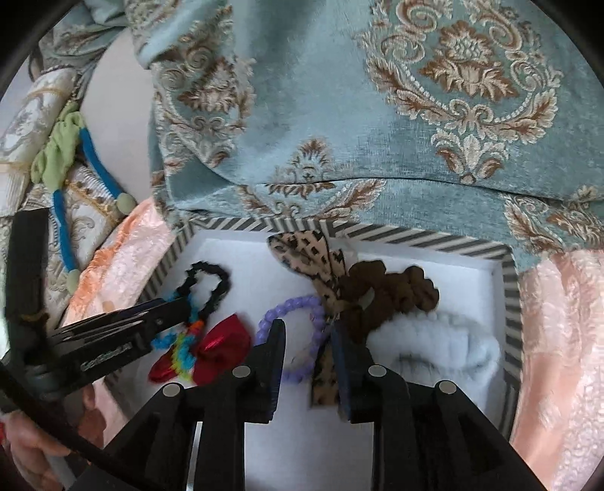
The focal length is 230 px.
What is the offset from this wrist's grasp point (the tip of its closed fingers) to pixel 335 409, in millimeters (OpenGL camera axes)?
(20, -58, -5)

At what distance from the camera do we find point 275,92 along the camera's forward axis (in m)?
0.199

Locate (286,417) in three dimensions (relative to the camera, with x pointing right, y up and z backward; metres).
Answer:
(-0.012, -0.105, -0.139)

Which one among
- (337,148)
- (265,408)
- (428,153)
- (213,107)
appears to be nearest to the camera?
(265,408)

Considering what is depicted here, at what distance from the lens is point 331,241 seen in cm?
19.5

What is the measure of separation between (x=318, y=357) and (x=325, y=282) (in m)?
0.054

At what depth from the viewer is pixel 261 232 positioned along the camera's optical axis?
22.7 centimetres

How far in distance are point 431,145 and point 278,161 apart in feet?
0.566

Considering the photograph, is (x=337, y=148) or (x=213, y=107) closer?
(x=337, y=148)

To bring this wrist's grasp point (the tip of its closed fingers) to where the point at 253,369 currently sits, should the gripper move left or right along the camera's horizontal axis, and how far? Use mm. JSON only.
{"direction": "left", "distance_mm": 19}

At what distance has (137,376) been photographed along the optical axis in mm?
189

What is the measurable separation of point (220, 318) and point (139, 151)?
1.641 ft

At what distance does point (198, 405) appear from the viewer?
6.1cm

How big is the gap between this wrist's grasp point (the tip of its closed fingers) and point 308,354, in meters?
0.034

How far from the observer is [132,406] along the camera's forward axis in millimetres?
164

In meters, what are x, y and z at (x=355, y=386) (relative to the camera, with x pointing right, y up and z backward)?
(0.017, -0.040, -0.070)

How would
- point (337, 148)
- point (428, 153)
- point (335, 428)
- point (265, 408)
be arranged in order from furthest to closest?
1. point (337, 148)
2. point (428, 153)
3. point (335, 428)
4. point (265, 408)

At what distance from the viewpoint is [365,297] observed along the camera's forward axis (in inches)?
5.68

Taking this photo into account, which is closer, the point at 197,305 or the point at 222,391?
the point at 222,391

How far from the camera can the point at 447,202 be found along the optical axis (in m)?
0.185

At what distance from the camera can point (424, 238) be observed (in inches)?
6.16

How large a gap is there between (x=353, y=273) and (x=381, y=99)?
0.541ft

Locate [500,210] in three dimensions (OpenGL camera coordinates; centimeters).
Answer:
(19.0, 5.6, -16.1)

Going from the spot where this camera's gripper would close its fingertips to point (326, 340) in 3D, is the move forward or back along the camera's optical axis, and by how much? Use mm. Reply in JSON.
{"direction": "forward", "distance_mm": 20}

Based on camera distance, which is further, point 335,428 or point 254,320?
point 254,320

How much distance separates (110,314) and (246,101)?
0.860 feet

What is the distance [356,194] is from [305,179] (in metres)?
0.064
